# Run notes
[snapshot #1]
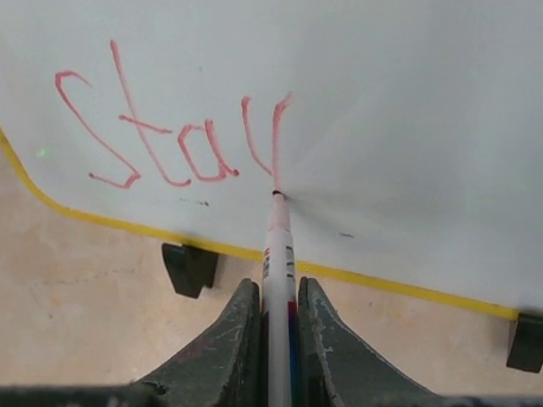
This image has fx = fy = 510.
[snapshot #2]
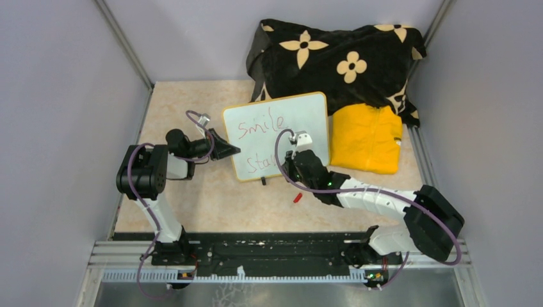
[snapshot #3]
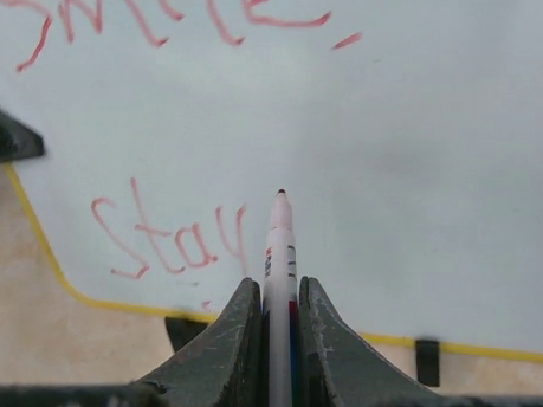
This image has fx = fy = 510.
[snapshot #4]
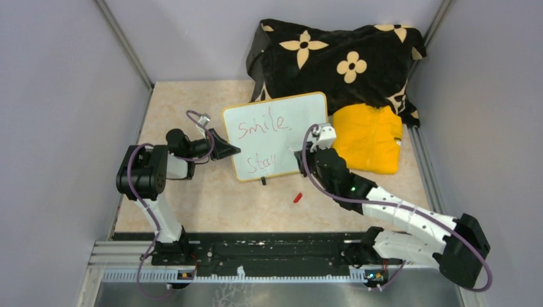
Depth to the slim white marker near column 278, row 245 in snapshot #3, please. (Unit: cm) It's 16.3 centimetres away.
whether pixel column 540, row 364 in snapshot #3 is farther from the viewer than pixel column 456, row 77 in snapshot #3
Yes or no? yes
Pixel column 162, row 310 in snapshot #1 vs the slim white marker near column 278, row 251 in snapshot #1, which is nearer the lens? I'd say the slim white marker near column 278, row 251 in snapshot #1.
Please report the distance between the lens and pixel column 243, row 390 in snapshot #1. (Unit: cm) Somewhere near 8.1 centimetres.
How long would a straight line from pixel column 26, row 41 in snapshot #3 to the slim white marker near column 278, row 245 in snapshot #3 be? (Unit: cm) Around 18.8 centimetres.
